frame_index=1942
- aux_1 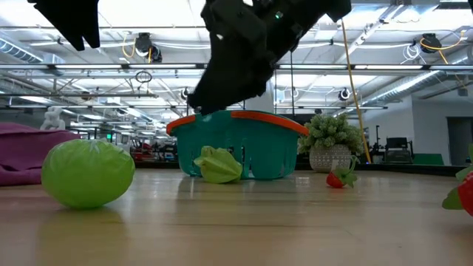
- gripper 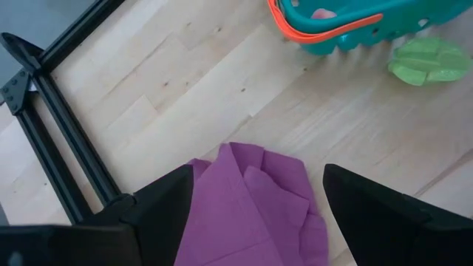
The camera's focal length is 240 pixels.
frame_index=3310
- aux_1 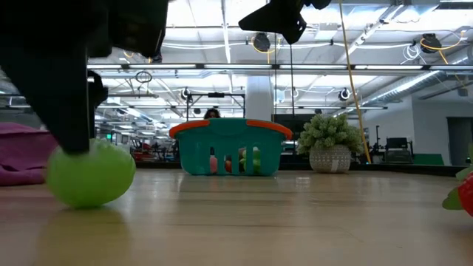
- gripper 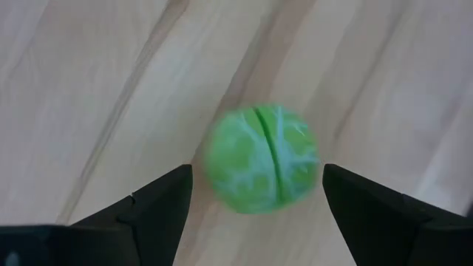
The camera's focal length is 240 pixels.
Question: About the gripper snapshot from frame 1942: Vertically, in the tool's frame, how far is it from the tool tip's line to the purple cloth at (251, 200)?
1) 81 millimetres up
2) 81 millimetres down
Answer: 2) 81 millimetres down

